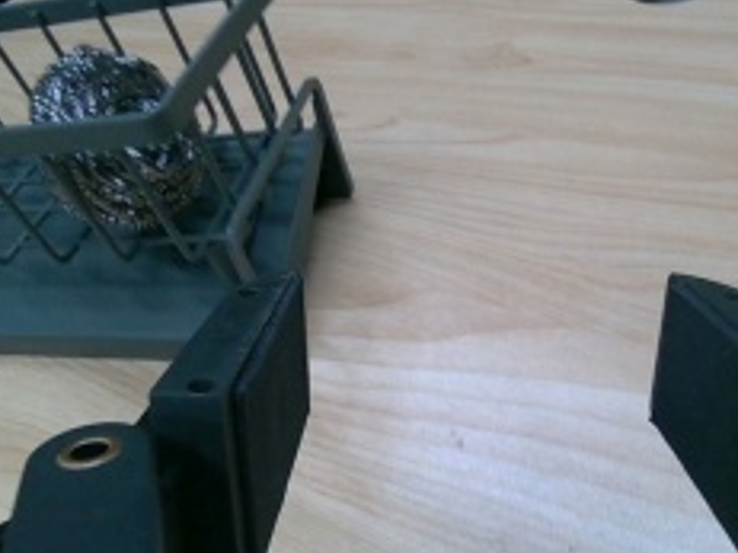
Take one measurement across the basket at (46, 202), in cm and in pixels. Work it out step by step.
Actual span: about 13.4 cm
Endpoints: (17, 4), (69, 352)
Apparent span = sqrt((69 - 17)^2 + (352 - 4)^2) = 352 px
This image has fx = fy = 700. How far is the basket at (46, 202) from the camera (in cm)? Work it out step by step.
Depth = focal length * actual span / apparent span = 700 * 13.4 / 352 = 26.6 cm
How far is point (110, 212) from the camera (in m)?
0.23
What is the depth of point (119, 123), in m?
0.18
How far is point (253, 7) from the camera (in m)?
0.22
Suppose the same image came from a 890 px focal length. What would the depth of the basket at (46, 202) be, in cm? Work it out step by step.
Depth = focal length * actual span / apparent span = 890 * 13.4 / 352 = 33.9 cm
